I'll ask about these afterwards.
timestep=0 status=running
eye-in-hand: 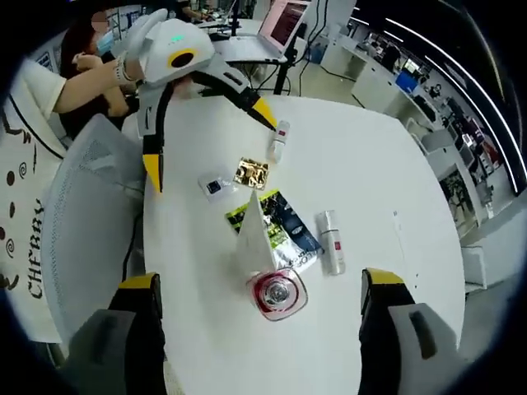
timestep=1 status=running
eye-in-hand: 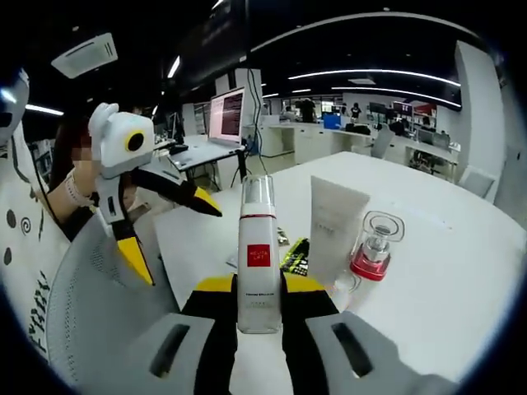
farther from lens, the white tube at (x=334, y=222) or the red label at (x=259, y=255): the white tube
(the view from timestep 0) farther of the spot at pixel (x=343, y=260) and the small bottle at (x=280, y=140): the small bottle at (x=280, y=140)
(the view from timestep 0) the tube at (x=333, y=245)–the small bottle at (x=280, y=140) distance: 249 mm
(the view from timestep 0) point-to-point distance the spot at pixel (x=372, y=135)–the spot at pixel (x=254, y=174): 504 mm
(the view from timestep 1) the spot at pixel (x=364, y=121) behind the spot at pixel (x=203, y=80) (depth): 3554 mm
